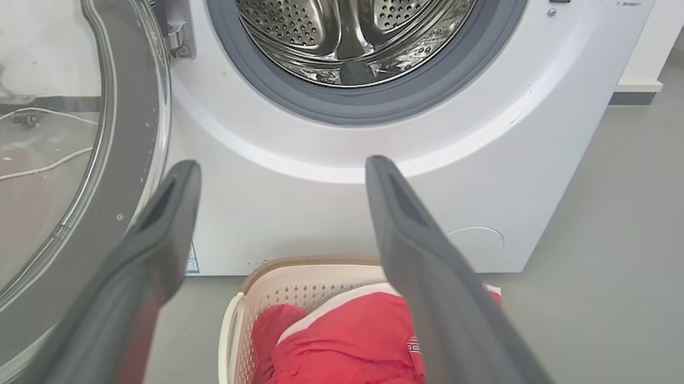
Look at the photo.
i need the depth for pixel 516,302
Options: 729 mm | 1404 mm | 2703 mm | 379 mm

729 mm

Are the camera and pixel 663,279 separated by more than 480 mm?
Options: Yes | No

Yes

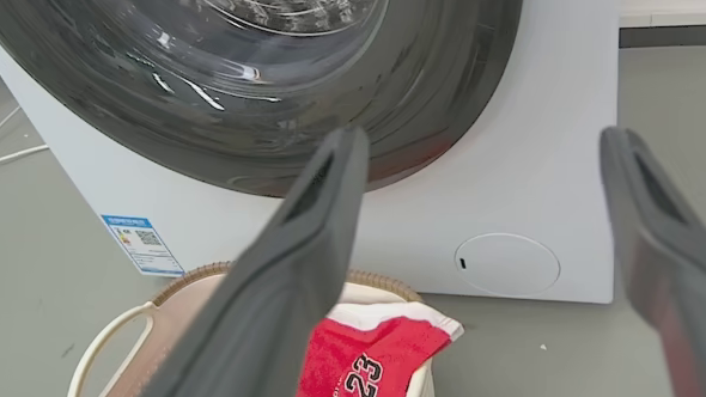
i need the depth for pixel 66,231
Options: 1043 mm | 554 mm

1043 mm

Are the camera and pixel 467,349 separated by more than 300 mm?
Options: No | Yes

Yes

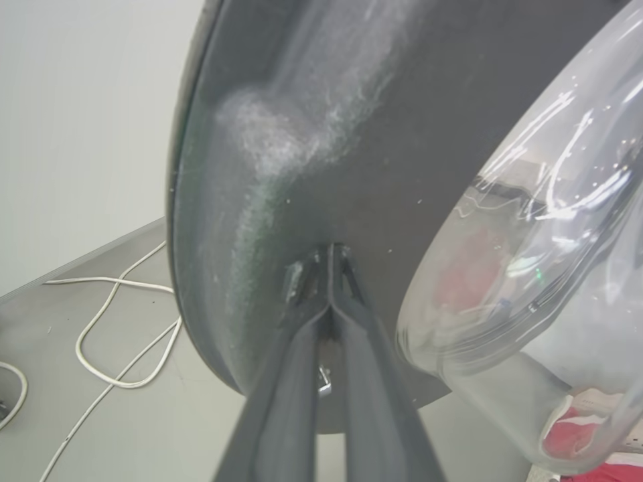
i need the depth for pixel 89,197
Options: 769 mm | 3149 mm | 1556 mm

769 mm

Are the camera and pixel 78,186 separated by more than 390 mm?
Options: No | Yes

Yes

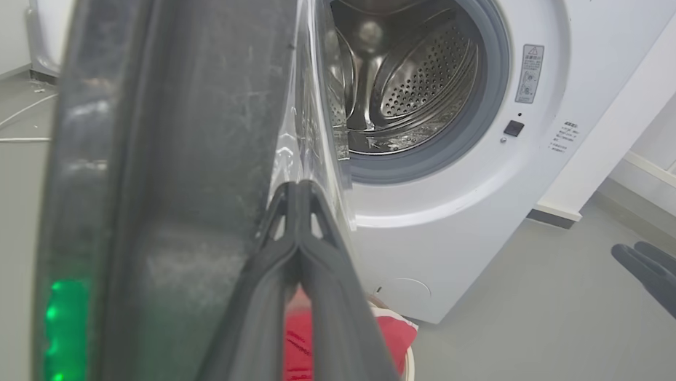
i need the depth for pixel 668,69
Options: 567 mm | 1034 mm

1034 mm

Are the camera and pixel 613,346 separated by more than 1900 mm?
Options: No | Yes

No

